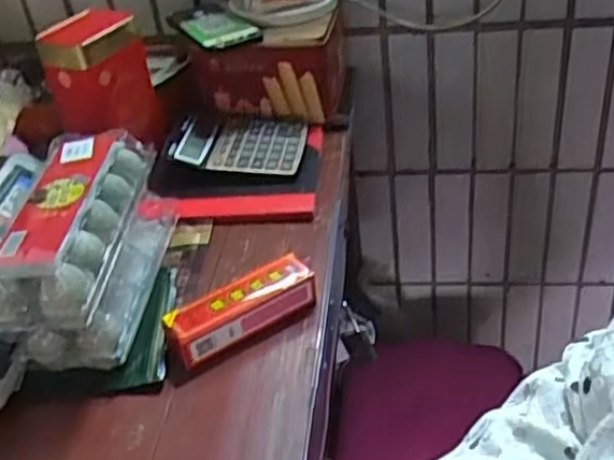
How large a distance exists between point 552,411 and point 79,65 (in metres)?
0.546

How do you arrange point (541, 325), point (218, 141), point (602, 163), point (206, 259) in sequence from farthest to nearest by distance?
1. point (541, 325)
2. point (602, 163)
3. point (218, 141)
4. point (206, 259)

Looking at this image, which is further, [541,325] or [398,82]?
[541,325]

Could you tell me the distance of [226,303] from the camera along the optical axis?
23.06 inches

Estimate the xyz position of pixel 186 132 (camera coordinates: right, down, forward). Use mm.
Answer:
(-128, -104, 763)

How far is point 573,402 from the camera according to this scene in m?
0.329

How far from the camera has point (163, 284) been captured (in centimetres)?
65.2

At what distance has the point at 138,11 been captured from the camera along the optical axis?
0.889m

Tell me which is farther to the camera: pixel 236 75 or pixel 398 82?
pixel 398 82

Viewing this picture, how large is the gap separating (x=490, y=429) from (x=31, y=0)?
80.4 cm

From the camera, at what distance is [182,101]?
78.6 cm

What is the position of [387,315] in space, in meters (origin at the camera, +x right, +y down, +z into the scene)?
(0.116, 0.123, 1.024)

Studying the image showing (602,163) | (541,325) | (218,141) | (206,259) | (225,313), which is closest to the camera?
(225,313)

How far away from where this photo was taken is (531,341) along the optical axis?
3.627ft

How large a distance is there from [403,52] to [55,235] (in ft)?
1.392

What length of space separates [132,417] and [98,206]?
0.561 ft

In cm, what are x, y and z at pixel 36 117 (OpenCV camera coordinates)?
(-30.7, -12.7, 81.6)

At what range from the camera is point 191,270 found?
2.217ft

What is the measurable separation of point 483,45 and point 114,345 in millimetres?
495

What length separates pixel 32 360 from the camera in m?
0.583

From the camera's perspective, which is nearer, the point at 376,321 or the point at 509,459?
the point at 509,459

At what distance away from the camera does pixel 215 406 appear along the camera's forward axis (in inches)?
21.98

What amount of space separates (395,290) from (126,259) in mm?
519
